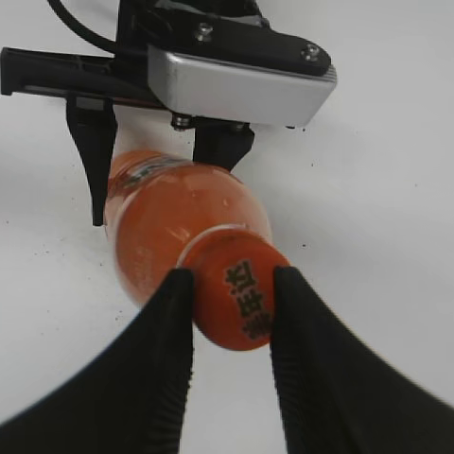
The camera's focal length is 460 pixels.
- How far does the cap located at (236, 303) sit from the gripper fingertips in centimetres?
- around 0.5 centimeters
